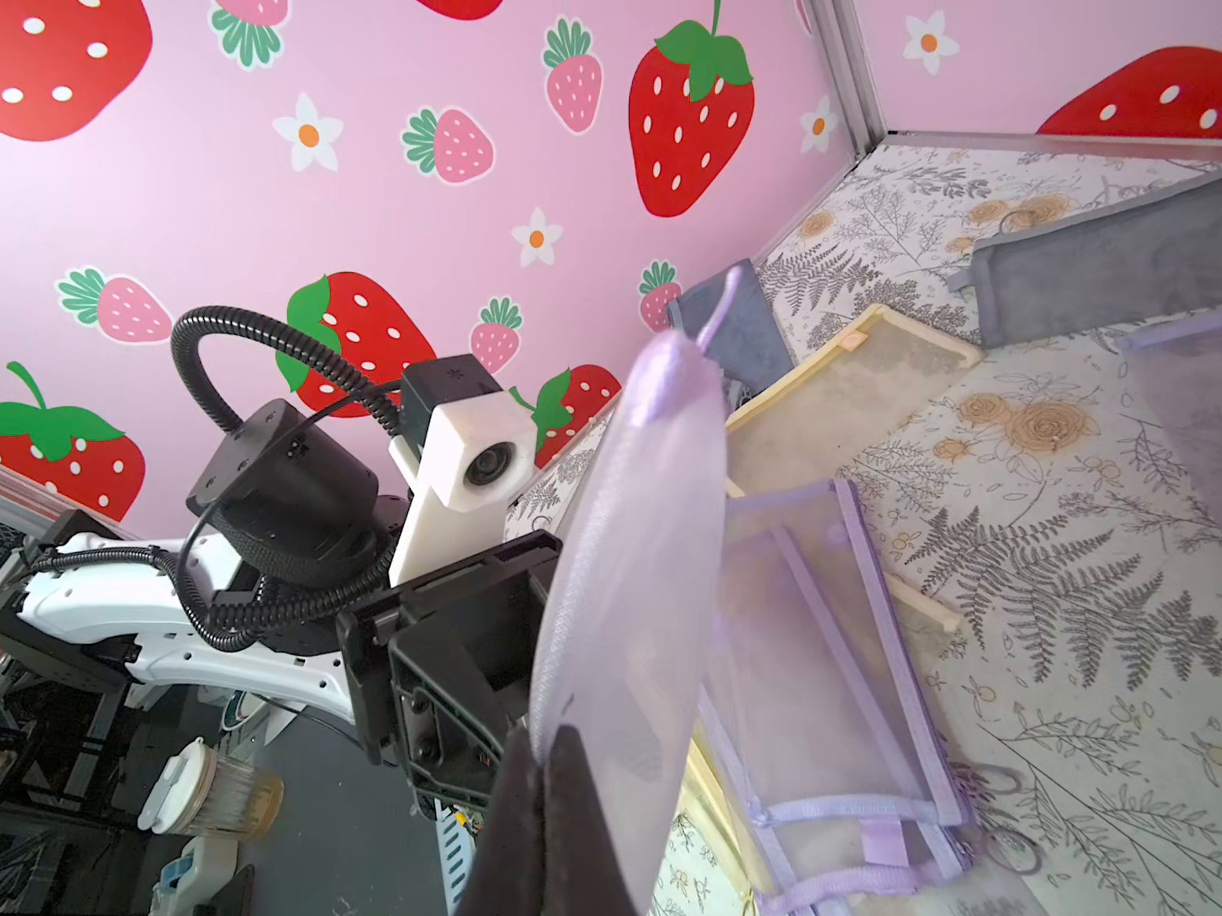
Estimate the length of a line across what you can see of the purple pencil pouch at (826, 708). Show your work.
Real size ≈ 14.5 cm
Opposite edges: (711, 743), (916, 681)
Size in the image = √((916 - 711)² + (743 - 681)²) = 214 px
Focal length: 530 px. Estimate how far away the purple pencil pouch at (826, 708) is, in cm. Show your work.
Depth = focal length · real size / size in the image = 530 · 14.5 / 214 = 35.9 cm
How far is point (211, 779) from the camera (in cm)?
63.6
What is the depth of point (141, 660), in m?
0.391
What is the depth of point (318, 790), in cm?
66.2
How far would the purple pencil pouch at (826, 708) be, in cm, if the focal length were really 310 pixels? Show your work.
Depth = focal length · real size / size in the image = 310 · 14.5 / 214 = 21.0 cm
